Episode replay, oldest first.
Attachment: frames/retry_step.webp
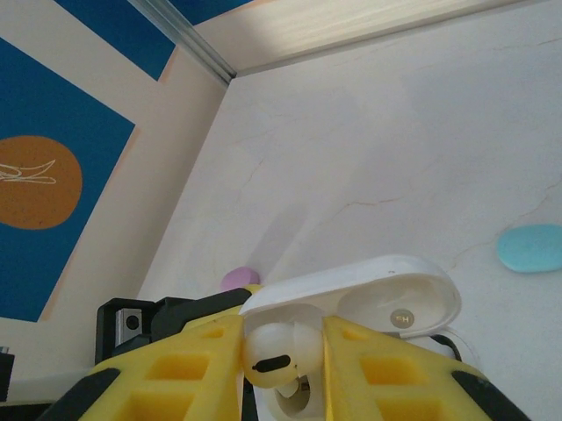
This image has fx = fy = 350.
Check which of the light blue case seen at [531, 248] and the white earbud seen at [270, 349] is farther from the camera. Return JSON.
{"estimate": "light blue case"}
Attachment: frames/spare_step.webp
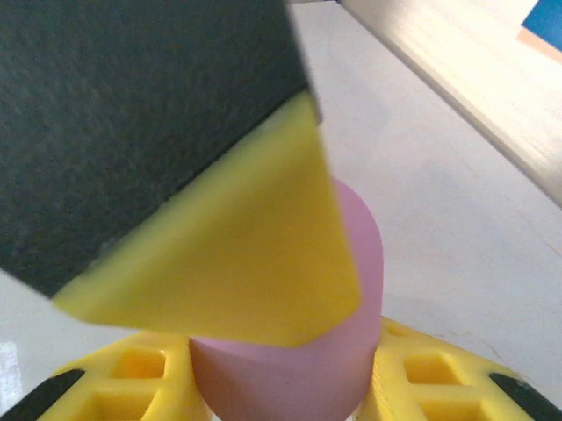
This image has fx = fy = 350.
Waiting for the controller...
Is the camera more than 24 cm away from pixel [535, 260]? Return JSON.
{"estimate": true}
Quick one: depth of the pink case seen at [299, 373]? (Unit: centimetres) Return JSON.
{"estimate_cm": 6.6}
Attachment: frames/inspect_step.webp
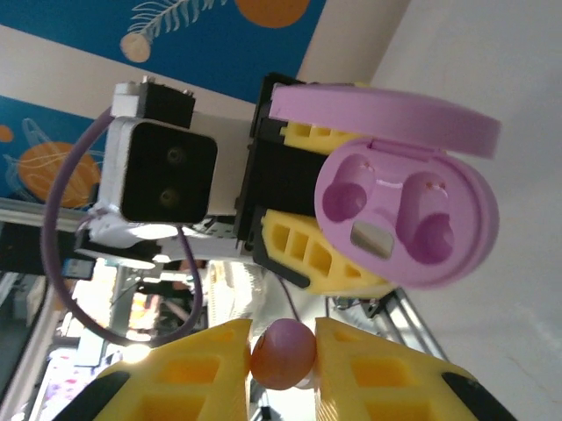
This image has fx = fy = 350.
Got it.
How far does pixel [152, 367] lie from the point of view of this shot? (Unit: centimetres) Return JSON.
{"estimate_cm": 6.5}
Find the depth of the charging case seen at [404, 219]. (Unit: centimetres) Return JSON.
{"estimate_cm": 10.0}
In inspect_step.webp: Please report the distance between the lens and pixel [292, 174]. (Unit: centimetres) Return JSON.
{"estimate_cm": 17.2}
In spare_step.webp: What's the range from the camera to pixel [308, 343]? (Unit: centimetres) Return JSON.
{"estimate_cm": 6.7}
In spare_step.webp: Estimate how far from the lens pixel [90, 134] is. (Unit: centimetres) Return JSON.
{"estimate_cm": 3.4}
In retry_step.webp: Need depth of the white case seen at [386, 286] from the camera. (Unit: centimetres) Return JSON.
{"estimate_cm": 8.6}
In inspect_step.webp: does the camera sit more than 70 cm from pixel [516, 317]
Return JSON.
{"estimate": false}
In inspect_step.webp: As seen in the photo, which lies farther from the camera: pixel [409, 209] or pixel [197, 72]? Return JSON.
{"estimate": "pixel [197, 72]"}
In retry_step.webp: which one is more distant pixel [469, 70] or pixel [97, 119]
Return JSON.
{"estimate": "pixel [97, 119]"}
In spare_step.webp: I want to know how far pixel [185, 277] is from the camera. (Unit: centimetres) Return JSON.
{"estimate_cm": 4.5}
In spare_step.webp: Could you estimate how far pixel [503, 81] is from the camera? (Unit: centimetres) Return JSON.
{"estimate_cm": 49.5}
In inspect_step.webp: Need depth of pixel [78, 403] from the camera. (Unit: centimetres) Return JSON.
{"estimate_cm": 5.4}
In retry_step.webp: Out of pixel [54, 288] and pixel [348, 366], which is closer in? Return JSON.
{"estimate": "pixel [348, 366]"}
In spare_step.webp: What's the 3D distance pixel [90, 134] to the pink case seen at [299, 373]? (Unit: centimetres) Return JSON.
{"estimate_cm": 5.6}
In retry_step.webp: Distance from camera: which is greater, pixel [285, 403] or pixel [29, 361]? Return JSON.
{"estimate": "pixel [29, 361]"}
